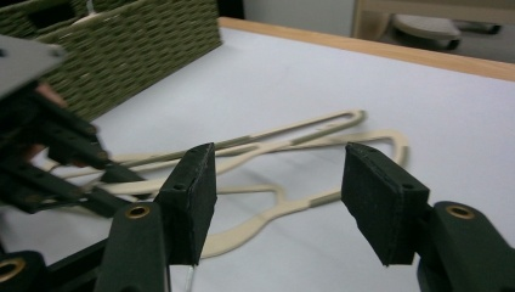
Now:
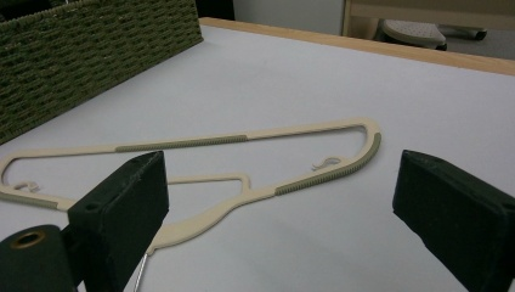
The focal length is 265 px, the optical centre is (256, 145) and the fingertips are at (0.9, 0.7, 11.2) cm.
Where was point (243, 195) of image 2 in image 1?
[278, 207]
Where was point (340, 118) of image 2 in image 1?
[369, 130]
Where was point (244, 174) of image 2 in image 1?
[278, 186]
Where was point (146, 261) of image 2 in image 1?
[194, 270]
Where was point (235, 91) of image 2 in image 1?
[260, 99]
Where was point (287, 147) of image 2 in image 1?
[317, 159]
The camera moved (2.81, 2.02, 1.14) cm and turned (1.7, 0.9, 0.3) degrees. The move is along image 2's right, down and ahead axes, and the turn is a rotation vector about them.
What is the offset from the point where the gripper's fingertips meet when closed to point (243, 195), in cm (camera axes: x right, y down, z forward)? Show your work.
Same point in image 1: (278, 207)
Lens distortion: small
Corrected for the turn = (278, 207) rotated by (-1.7, -0.9, -0.3) degrees = (274, 215)
Shift in x = 274 − 243 = 31 px
Pixels from centre = 274 − 256 = 18 px
Depth = (focal length × move right − pixels from centre × move ahead) / shift = (265 × 2.81 − 18 × 1.14) / 31 = (744.65 − 20.52) / 31 = 724.13 / 31 = 23.4 cm
Right of the camera = (x − centre x) × depth / focal length = (243 − 256) × 23.4 / 265 = -1.1 cm
Down from the camera = (y − centre y) × depth / focal length = (195 − 145) × 23.4 / 265 = 4.4 cm
Offset = (right, down, depth) − fingertips = (-1.1, 4.4, 23.4) − (0.9, 0.7, 11.2) = (-2.0, 3.7, 12.2) cm
Between the fingers? no
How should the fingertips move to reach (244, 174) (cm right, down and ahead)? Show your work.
Same point in image 1: (278, 186)
Lens distortion: small
Corrected for the turn = (278, 186) rotated by (-1.7, -0.9, -0.3) degrees = (274, 194)
Shift in x = 274 − 244 = 30 px
Pixels from centre = 274 − 256 = 18 px
Depth = (focal length × move right − pixels from centre × move ahead) / shift = (265 × 2.81 − 18 × 1.14) / 30 = (744.65 − 20.52) / 30 = 724.13 / 30 = 24.1 cm
Right of the camera = (x − centre x) × depth / focal length = (244 − 256) × 24.1 / 265 = -1.1 cm
Down from the camera = (y − centre y) × depth / focal length = (174 − 145) × 24.1 / 265 = 2.6 cm
Offset = (right, down, depth) − fingertips = (-1.1, 2.6, 24.1) − (0.9, 0.7, 11.2) = (-2.0, 1.9, 12.9) cm
Between the fingers? no
